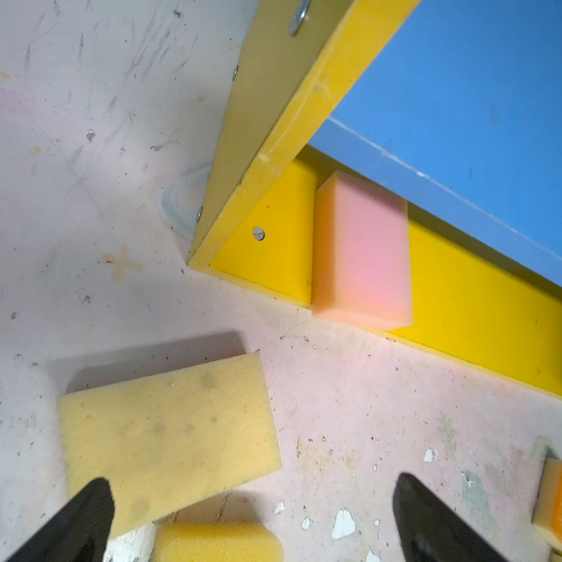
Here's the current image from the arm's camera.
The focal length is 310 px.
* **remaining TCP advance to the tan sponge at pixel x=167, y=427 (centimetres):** 7
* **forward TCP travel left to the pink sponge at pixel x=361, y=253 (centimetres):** 15
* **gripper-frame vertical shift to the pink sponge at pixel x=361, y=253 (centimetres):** 2 up
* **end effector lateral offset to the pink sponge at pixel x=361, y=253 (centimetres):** 8 to the right
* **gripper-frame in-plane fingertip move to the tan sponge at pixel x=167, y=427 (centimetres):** 4 to the left / 5 down
